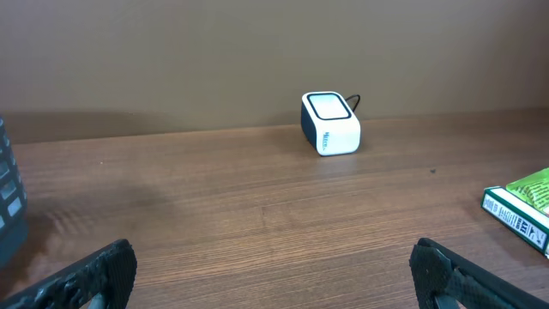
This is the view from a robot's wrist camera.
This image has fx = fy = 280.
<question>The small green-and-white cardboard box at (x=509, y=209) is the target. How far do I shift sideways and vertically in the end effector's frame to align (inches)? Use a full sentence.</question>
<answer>The sideways and vertical offset from the gripper's axis to the small green-and-white cardboard box at (x=509, y=209) is 11.9 inches to the right and 5.8 inches down.</answer>
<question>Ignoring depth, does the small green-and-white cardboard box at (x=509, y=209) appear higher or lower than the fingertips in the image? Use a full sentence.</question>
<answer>The small green-and-white cardboard box at (x=509, y=209) is higher in the image.</answer>
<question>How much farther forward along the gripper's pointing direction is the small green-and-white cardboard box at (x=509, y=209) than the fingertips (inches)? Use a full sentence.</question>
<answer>The forward offset of the small green-and-white cardboard box from the gripper's fingertips along the approach axis is 8.6 inches.</answer>
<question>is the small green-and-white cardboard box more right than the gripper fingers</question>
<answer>Yes.</answer>
